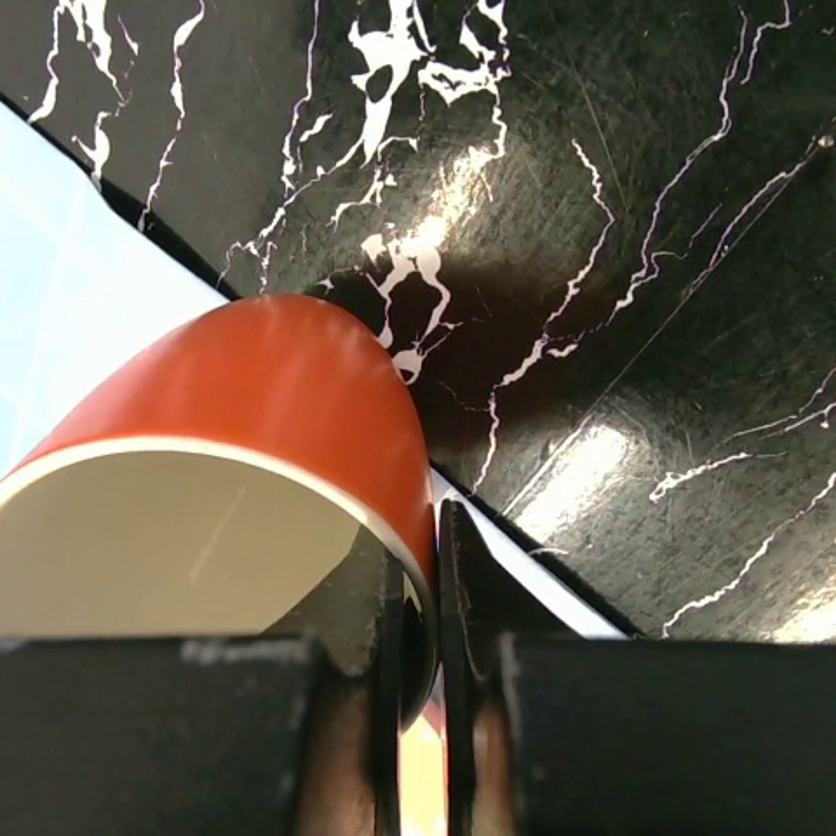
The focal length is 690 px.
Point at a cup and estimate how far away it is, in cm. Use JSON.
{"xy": [229, 540], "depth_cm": 16.3}
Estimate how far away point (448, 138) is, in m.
0.173
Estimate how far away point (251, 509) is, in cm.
16.5
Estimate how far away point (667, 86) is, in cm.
14.9
